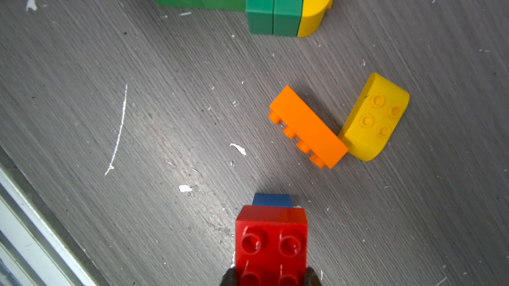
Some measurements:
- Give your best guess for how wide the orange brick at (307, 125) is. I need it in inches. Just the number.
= 0.8
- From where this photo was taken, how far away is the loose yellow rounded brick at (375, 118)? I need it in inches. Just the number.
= 6.1
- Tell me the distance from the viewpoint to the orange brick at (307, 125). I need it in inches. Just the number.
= 5.7
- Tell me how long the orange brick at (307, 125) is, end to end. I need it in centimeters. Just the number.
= 6.2
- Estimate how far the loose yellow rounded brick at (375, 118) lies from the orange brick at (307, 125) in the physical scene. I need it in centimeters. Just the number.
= 5.5
